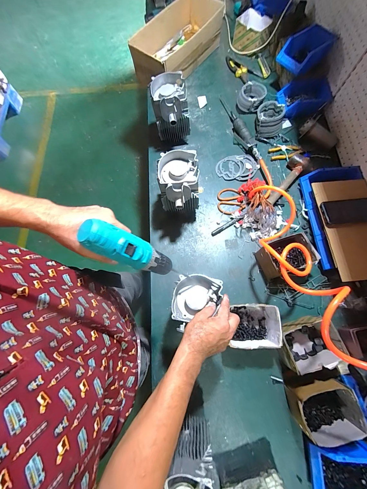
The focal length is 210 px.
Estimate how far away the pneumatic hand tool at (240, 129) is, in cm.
84.5
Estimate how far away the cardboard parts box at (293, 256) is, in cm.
65.1
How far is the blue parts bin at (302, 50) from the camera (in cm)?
77.8
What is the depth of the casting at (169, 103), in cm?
75.9
